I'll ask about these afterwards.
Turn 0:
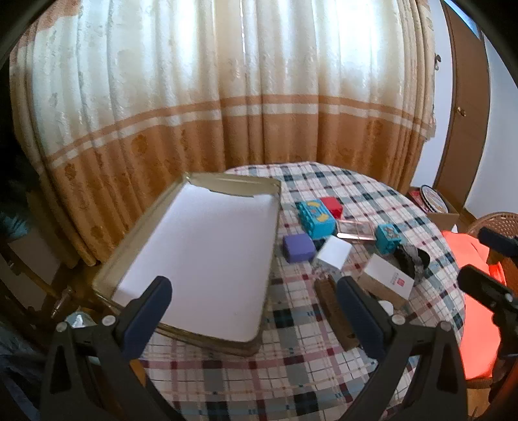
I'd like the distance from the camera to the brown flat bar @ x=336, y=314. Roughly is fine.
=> 19 centimetres.
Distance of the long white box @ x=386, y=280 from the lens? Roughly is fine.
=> 20 centimetres.
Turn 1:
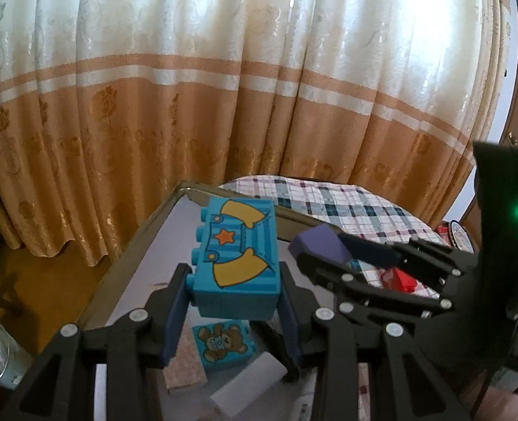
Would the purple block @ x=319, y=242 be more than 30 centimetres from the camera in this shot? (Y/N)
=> N.
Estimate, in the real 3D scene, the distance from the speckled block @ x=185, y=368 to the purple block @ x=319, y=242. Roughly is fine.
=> 13 centimetres.
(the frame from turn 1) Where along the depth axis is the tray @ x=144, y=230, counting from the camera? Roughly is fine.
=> 20 centimetres.
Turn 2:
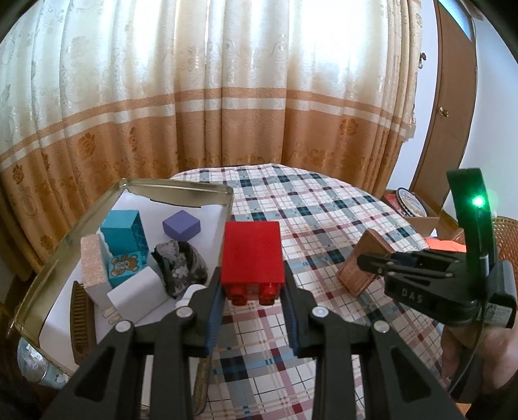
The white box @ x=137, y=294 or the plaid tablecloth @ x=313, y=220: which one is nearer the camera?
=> The white box.
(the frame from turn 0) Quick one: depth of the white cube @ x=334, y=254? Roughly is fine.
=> 25 centimetres.
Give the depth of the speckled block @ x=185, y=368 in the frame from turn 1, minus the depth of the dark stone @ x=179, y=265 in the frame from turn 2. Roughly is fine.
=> -7 centimetres.
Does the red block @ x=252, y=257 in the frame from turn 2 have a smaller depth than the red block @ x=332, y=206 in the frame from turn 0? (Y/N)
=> Y.
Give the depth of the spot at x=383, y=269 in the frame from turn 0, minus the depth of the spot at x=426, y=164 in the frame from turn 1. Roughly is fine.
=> -47 centimetres.
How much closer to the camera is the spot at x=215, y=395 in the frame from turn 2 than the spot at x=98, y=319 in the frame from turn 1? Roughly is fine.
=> 2 centimetres.
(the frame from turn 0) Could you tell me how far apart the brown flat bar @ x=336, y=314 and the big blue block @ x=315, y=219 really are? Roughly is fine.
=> 15 centimetres.
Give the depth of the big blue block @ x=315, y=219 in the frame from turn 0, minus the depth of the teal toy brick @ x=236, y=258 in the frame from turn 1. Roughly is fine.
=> 19 centimetres.
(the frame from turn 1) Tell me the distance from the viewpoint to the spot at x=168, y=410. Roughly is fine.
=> 12 centimetres.
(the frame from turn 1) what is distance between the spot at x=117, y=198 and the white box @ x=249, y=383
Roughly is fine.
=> 67 centimetres.
